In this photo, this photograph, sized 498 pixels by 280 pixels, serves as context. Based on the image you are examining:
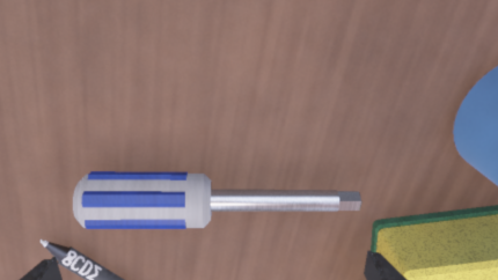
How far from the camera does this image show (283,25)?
133 millimetres

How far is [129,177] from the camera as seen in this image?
141mm

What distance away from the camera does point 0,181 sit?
15.3 cm

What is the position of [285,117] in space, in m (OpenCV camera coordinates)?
(0.015, -0.009, 0.149)

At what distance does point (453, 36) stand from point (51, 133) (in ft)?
0.547

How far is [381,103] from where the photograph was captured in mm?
150

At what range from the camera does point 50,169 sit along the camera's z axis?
0.152m

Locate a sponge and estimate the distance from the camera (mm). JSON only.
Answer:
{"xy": [493, 275], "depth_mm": 147}

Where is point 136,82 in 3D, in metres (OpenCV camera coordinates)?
(-0.045, -0.023, 0.138)

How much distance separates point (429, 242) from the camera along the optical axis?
6.24 inches

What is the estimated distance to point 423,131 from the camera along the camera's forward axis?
0.515 ft

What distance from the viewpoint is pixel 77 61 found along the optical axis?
0.133 meters

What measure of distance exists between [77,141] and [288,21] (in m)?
0.099

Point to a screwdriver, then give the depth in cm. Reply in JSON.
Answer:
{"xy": [185, 200], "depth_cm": 13.8}
